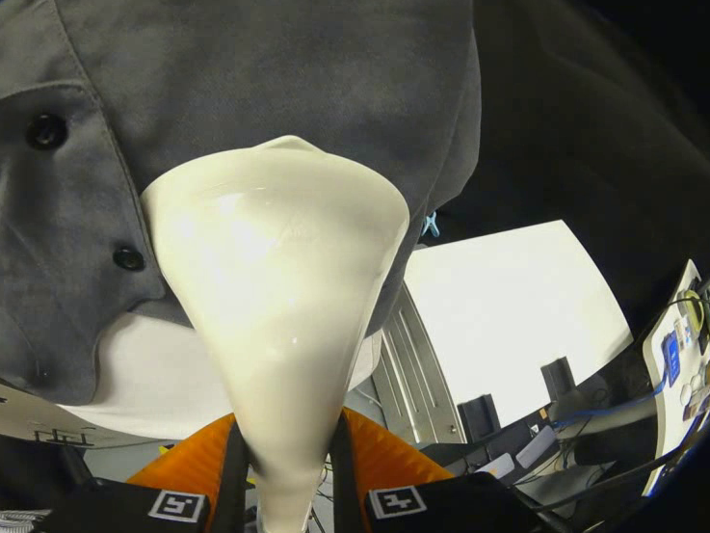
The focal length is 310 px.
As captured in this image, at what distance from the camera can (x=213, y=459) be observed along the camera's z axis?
0.259 ft

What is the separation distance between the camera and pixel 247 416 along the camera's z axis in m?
0.104

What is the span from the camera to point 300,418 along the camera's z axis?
0.103 m

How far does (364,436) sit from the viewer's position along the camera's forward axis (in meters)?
0.103

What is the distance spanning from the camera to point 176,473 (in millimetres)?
64

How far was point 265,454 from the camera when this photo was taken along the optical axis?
0.320 feet
